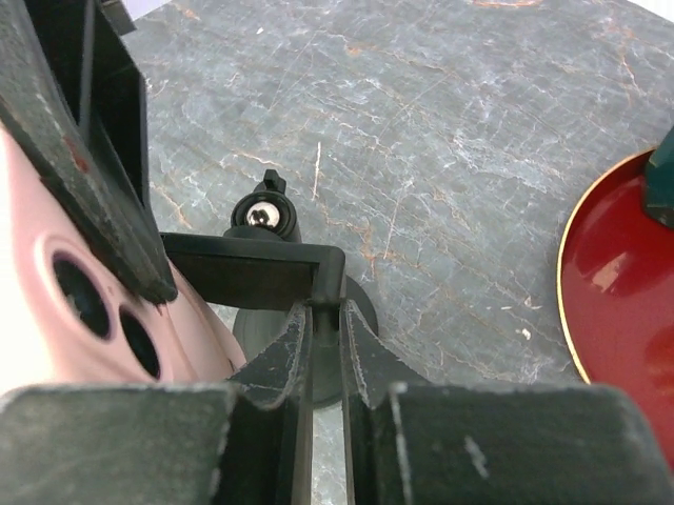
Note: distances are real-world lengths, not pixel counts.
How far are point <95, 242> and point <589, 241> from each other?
34.8 centimetres

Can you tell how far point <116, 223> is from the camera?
7.8 centimetres

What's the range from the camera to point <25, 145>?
7.1 centimetres

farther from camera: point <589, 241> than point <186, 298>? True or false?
true

